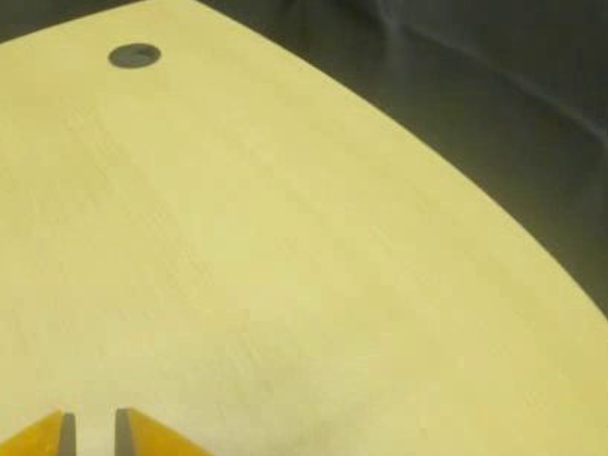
Prompt: Range to point column 31, row 112? Answer in cm. Use a full sentence.
Response: The distance between the camera and point column 31, row 112 comes out to 36 cm.

Prompt: What depth would a depth sensor at the camera report for point column 425, row 121? Answer in cm. Use a full sentence.
Response: From the lens, point column 425, row 121 is about 54 cm away.

Prompt: Find the distance between the desktop at column 202, row 262 and the camera. Answer in cm. Use a full sentence.
Response: The depth of the desktop at column 202, row 262 is 29 cm.

Prompt: What distance separates point column 64, row 5 from the camera? Answer in cm. Use a full sentence.
Response: From the look of it, point column 64, row 5 is 52 cm from the camera.

Prompt: Guess how far point column 366, row 18 is from the lens. Answer in cm. Use a full sentence.
Response: The camera sees point column 366, row 18 at a depth of 55 cm.

Prompt: If you stretched a string from the desktop at column 202, row 262 straight to point column 64, row 5, how long would it be? Answer in cm. Use a full sentence.
Response: The segment joining the desktop at column 202, row 262 and point column 64, row 5 has a length of 49 cm.

Prompt: farther from camera: point column 342, row 2 or point column 54, row 164? Use a full sentence.
Response: For point column 342, row 2 versus point column 54, row 164, the deeper object is point column 342, row 2.

Prompt: How far is point column 286, row 173 from where the picture was taken? Answer in cm. Use a full sentence.
Response: Point column 286, row 173 sits 35 cm from the camera.

